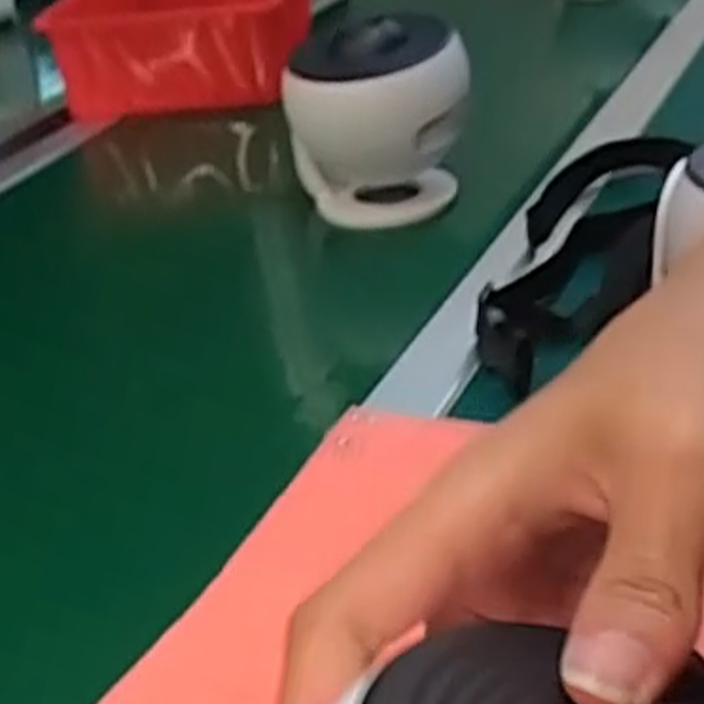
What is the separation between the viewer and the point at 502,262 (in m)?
0.64

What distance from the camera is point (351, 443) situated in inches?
18.91

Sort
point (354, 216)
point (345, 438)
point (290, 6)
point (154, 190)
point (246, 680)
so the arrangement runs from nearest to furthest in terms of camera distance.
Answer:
point (246, 680)
point (345, 438)
point (354, 216)
point (154, 190)
point (290, 6)

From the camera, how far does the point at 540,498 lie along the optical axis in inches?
7.82

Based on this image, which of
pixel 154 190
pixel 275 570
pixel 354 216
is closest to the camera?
pixel 275 570

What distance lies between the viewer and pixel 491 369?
536 millimetres

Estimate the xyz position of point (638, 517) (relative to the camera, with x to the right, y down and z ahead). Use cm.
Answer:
(4.9, 2.8, 18.3)

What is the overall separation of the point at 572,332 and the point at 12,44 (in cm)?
115.4

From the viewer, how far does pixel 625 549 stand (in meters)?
0.18

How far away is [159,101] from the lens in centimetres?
95.8

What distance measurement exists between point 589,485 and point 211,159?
0.81 metres

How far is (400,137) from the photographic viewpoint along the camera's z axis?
69.7 cm

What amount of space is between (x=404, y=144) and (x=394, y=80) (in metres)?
0.06

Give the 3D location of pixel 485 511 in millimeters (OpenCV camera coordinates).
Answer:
(24, 29, 197)

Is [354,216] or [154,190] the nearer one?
[354,216]

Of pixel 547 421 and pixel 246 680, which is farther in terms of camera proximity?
pixel 246 680

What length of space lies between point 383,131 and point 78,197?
0.33 m

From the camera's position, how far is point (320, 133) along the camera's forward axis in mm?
720

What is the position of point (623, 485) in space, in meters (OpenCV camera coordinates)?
(0.047, 0.023, 0.187)

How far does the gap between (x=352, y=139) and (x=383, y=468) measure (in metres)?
0.31

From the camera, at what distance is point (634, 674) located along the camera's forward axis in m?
0.16

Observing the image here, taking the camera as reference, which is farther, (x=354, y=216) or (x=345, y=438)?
(x=354, y=216)

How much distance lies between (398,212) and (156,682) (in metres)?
0.43
